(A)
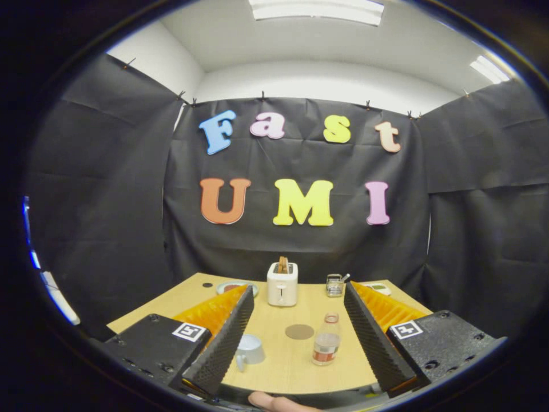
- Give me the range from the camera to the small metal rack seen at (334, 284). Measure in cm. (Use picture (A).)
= 72
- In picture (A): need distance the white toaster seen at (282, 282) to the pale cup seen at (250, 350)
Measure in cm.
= 35
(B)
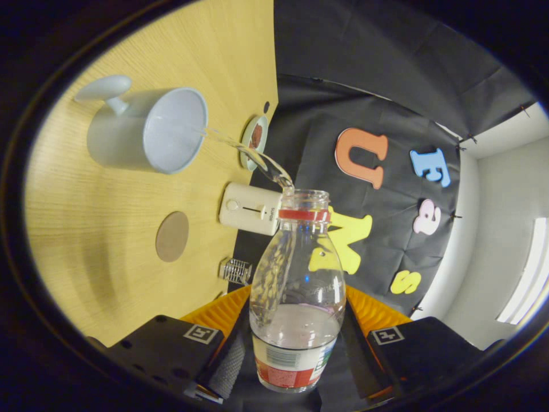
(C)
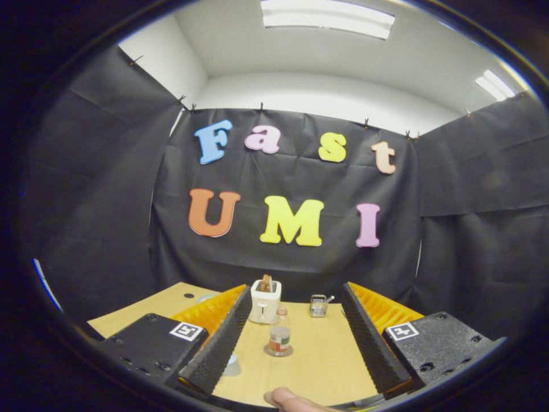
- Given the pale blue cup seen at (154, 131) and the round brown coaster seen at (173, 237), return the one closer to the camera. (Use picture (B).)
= pale blue cup
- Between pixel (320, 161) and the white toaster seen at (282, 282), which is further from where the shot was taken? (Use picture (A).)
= pixel (320, 161)
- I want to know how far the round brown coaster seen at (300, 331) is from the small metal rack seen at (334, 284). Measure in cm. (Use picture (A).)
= 33
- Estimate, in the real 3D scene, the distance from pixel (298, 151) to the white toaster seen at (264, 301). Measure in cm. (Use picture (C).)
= 98
